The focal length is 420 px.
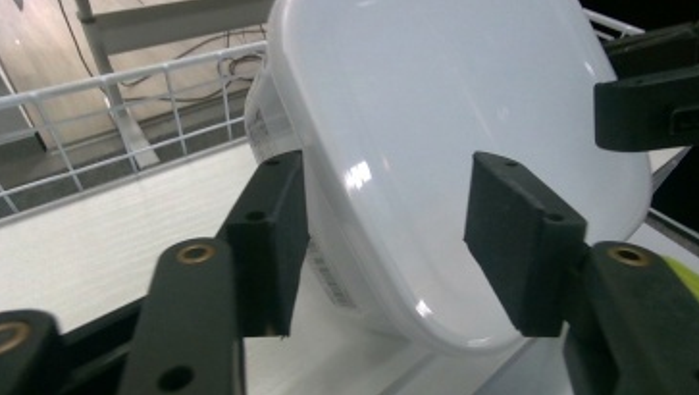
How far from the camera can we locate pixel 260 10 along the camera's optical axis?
1.58 metres

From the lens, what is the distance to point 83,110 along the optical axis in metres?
1.63

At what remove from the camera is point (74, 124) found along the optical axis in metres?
1.58

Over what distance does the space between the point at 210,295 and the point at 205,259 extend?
11 millimetres

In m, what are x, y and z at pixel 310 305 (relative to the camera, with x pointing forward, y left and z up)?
(0.370, 0.034, -0.095)

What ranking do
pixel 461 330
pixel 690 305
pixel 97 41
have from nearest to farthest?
pixel 690 305
pixel 461 330
pixel 97 41

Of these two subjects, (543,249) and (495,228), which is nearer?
(543,249)

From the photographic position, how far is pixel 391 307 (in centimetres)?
15.7

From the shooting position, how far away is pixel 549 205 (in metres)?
0.09

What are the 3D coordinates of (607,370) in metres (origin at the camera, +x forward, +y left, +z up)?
(0.073, -0.046, -0.031)

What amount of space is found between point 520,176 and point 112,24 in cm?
162.9

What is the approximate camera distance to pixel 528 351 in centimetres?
36.8

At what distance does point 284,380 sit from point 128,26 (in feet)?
4.85

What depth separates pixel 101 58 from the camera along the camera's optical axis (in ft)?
4.70

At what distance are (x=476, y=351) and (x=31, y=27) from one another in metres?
2.65

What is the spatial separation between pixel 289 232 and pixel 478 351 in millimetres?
103

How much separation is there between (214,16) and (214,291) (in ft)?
5.47

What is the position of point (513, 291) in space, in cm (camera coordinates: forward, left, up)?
(9.3, -3.7, -2.1)

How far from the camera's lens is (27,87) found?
170.4cm

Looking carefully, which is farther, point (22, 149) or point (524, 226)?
point (22, 149)

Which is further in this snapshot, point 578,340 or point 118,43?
point 118,43

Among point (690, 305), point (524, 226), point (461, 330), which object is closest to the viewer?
point (690, 305)

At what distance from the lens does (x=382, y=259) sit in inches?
6.10
